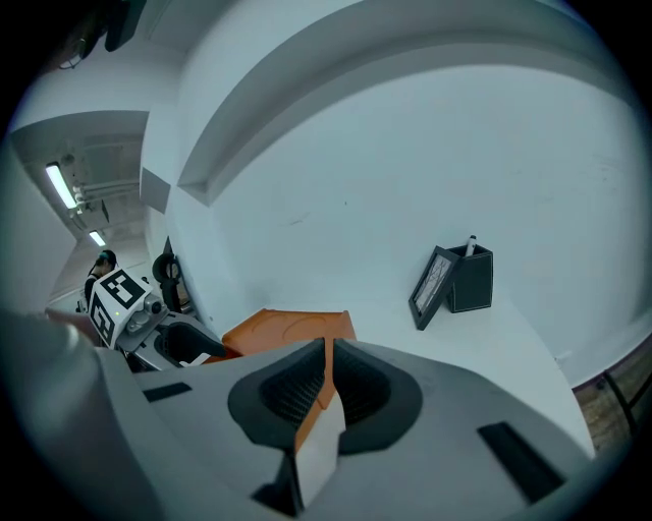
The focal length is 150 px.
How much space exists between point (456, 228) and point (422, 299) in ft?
0.611

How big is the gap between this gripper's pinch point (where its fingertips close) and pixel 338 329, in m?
0.145

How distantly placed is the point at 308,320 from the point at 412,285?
27.8 cm

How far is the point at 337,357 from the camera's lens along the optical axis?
93mm

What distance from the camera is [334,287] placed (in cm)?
49.6

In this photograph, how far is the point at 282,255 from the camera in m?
0.569

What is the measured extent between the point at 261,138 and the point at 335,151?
34.0 cm

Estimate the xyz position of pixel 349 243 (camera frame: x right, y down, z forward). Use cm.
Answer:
(6.5, -5.1, 43.2)

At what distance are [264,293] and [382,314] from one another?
1.810ft

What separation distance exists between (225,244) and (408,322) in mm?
906

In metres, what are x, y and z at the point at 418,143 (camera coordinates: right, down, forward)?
(0.215, -0.279, 0.281)

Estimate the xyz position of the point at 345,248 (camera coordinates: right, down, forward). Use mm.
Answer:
(54, -37, 443)

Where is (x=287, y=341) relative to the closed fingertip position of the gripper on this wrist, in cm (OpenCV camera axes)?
(-6.2, 8.7, 14.3)

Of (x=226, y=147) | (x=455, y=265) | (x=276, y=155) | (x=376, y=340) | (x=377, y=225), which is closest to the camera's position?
(x=455, y=265)

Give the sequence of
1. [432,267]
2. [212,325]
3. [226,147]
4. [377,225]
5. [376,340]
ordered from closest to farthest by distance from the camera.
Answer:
[376,340] → [432,267] → [377,225] → [226,147] → [212,325]

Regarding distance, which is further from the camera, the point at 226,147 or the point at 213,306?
the point at 213,306

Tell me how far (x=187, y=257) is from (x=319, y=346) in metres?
0.920

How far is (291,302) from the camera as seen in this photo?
61.7 centimetres

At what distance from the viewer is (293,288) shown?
588mm

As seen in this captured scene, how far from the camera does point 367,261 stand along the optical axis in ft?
1.382

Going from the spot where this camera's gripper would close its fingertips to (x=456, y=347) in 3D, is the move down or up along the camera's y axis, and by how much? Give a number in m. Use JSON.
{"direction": "down", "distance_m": 0.089}

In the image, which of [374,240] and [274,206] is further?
[274,206]

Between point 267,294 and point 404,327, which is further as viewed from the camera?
point 267,294

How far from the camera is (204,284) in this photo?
705 millimetres

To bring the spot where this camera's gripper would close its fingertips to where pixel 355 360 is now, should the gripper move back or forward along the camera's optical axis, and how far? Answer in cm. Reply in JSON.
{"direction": "back", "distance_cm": 2.9}

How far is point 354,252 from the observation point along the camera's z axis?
1.424 ft

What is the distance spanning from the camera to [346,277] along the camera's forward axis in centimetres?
46.6
